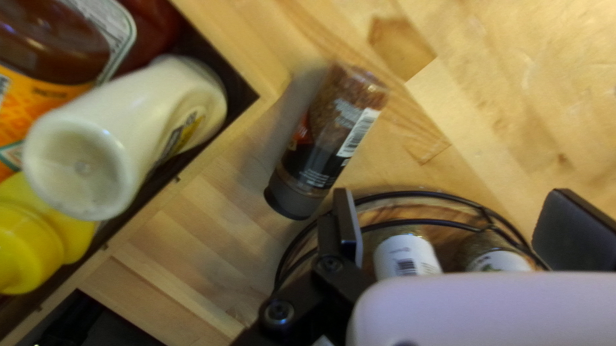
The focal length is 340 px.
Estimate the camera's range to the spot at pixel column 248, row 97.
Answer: Its depth is about 7.8 in.
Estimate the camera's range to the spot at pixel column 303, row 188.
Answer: Its depth is about 9.1 in.
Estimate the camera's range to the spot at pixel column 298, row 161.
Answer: Its depth is about 9.0 in.
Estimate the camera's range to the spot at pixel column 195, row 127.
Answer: Its depth is about 7.1 in.
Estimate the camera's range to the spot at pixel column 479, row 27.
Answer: Its depth is about 8.5 in.
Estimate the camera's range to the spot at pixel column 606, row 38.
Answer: Its depth is about 8.4 in.
